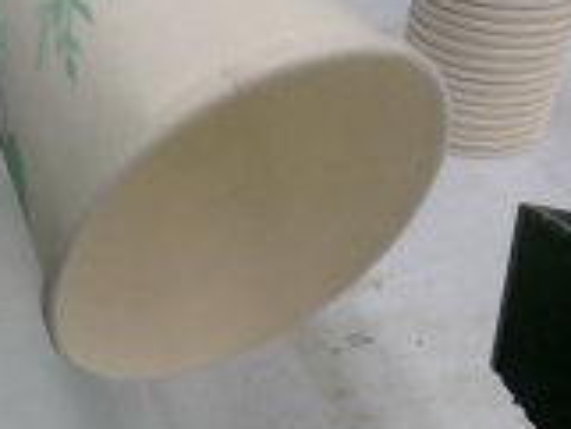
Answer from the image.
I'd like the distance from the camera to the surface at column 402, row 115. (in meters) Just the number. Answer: 0.111
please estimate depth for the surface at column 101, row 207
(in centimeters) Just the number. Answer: 9.5
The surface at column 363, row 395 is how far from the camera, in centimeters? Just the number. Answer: 25.1
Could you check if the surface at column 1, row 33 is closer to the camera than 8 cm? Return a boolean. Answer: False
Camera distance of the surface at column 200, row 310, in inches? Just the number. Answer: 4.8
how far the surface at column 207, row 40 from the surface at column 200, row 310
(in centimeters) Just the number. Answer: 4.4
